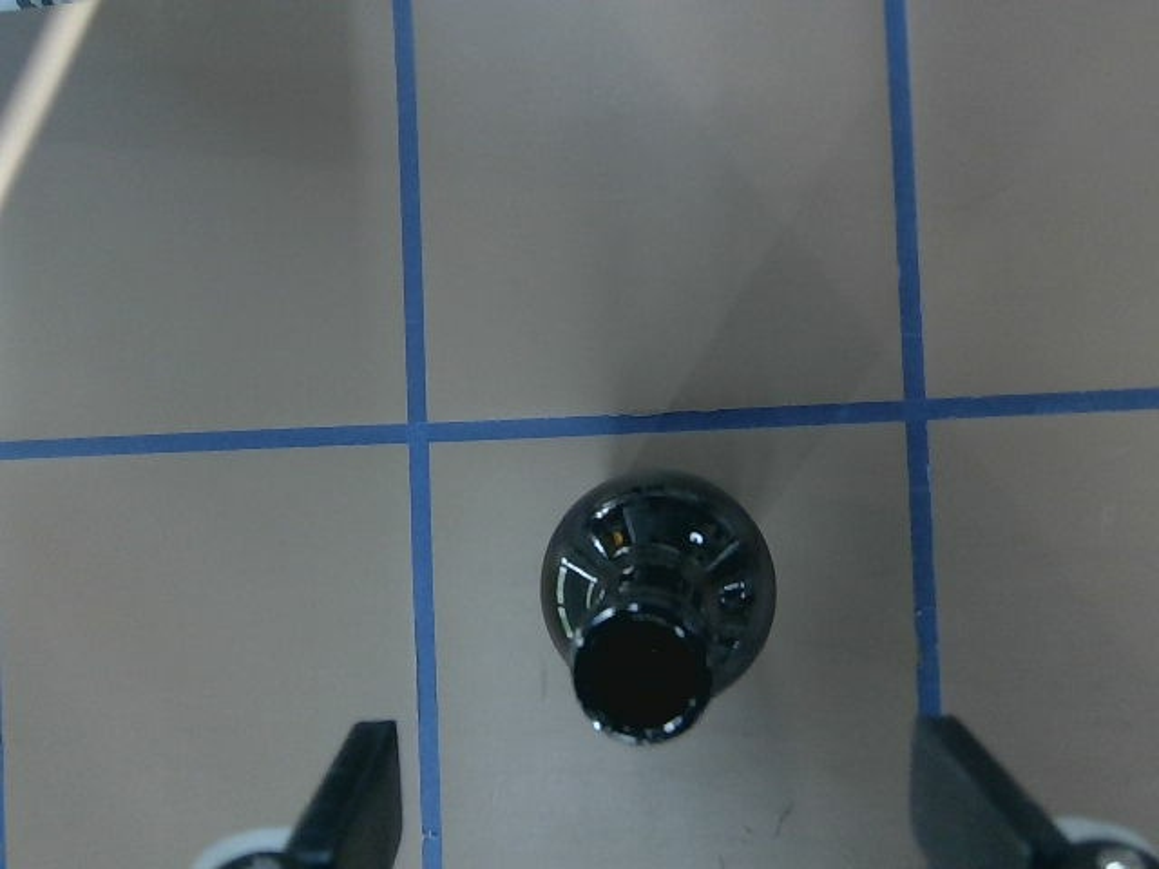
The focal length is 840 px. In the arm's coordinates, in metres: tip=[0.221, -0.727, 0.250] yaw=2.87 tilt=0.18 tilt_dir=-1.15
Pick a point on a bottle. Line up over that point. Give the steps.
Bottle: pixel (629, 620)
Spot straight below the gripper: (649, 738)
Error right in the image: about -0.003 m
Error up in the image: about 0.023 m
Image right, in the arm's axes = (cos(yaw), sin(yaw)) = (cos(2.87), sin(2.87)) = (-0.963, 0.268)
Image up, in the arm's axes = (-sin(yaw), cos(yaw)) = (-0.268, -0.963)
Move = error right * image right + error up * image up = -0.003 * (-0.963, 0.268) + 0.023 * (-0.268, -0.963) = (-0.003, -0.023) m
Goal = tip + move = (0.221, -0.727) + (-0.003, -0.023) = (0.218, -0.750) m
Distance to move = sqrt((-0.003)^2 + (-0.023)^2) = 0.023 m
Lined up before moving (within 0.02 m)? 0.023 >= 0.02, so no
